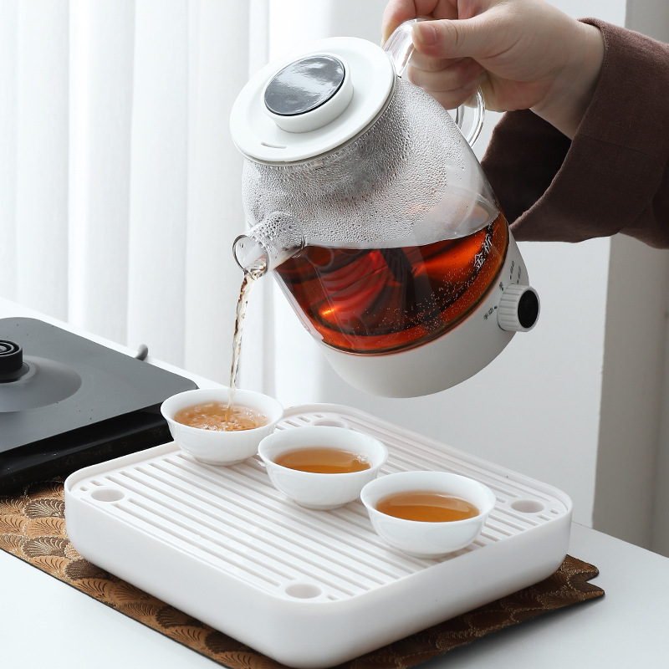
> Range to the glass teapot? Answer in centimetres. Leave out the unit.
78
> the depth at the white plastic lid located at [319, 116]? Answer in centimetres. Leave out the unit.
73
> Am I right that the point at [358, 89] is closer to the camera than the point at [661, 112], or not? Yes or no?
yes
